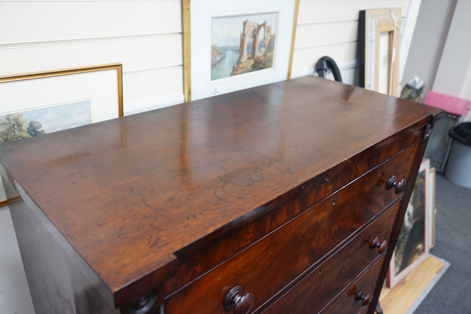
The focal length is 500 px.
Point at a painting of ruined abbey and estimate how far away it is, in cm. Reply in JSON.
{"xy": [242, 44], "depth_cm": 229.5}
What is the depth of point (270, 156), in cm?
168.1
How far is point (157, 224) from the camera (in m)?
1.385
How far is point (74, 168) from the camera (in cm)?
155.6
